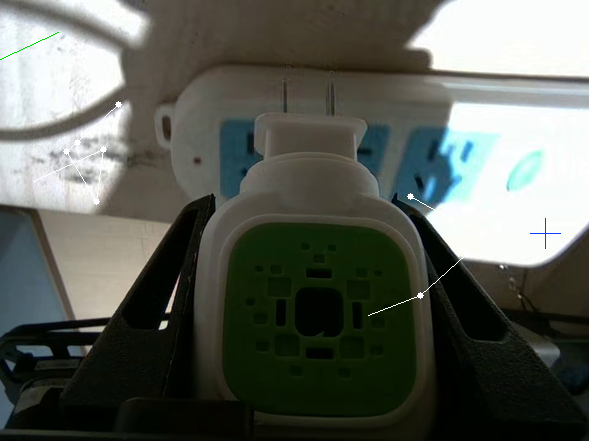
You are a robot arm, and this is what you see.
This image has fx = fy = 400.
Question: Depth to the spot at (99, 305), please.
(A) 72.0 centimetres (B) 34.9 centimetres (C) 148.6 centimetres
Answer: C

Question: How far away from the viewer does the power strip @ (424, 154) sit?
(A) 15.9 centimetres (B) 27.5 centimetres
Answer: A

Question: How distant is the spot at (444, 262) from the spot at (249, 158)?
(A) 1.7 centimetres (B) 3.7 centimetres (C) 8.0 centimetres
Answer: C

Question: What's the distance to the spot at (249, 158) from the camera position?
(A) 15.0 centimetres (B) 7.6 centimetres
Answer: A

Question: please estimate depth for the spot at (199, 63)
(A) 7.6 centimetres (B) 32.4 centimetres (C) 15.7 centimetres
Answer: C

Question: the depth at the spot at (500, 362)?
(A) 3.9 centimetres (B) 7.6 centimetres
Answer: B

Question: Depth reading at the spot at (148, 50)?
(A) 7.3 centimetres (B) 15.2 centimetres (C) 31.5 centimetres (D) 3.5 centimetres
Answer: B

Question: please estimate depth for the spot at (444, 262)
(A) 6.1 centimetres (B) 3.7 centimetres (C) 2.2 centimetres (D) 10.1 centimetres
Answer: D

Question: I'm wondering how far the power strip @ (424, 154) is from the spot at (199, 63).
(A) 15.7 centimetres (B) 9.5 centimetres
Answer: B

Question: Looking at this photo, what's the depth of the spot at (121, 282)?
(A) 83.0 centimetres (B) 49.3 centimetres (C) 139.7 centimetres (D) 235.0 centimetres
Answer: C

